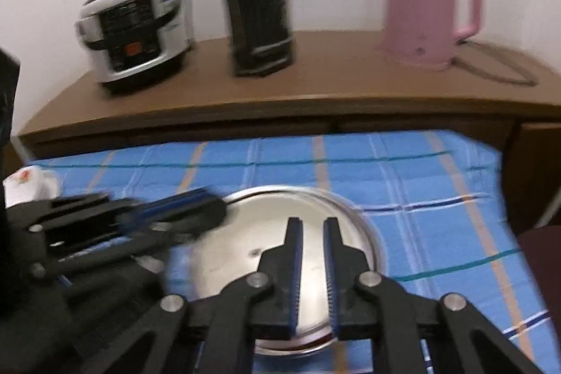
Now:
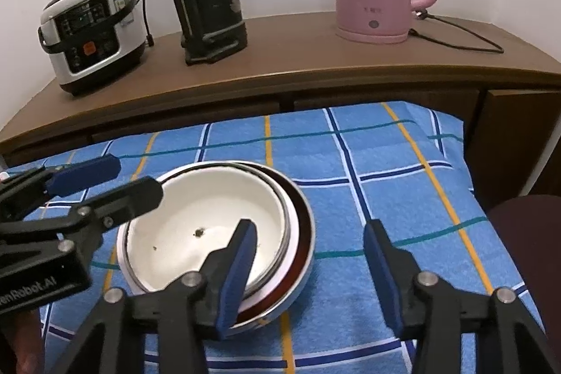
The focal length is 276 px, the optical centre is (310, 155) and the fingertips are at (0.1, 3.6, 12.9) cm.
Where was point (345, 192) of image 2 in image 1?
[392, 221]
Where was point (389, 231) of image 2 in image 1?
[430, 260]
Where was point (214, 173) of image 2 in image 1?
[278, 199]
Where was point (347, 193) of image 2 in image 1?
[393, 221]
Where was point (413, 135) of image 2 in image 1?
[454, 166]
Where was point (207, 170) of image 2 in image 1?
[271, 196]
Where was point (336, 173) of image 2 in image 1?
[384, 201]
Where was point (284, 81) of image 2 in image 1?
[335, 104]
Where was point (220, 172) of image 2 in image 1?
[284, 198]
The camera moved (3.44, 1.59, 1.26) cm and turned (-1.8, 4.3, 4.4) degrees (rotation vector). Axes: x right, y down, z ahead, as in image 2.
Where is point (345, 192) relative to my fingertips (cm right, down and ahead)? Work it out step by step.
Same point in image 1: (392, 221)
Lens distortion: too large to triangulate
Estimated depth ≈ 25.2 cm
Right of the camera ≈ 3.3 cm
Down from the camera ≈ 3.5 cm
Offset = (right, down, depth) - fingertips = (3.3, 3.5, 25.2) - (0.1, 3.6, 12.9) = (3.2, -0.1, 12.3) cm
Is that point where the fingertips would close? no
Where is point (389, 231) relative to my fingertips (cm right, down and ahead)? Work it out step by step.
Same point in image 1: (430, 260)
Lens distortion: too large to triangulate
Estimated depth ≈ 21.7 cm
Right of the camera ≈ 6.6 cm
Down from the camera ≈ 6.4 cm
Offset = (right, down, depth) - fingertips = (6.6, 6.4, 21.7) - (0.1, 3.6, 12.9) = (6.5, 2.8, 8.8) cm
Is that point where the fingertips would close? no
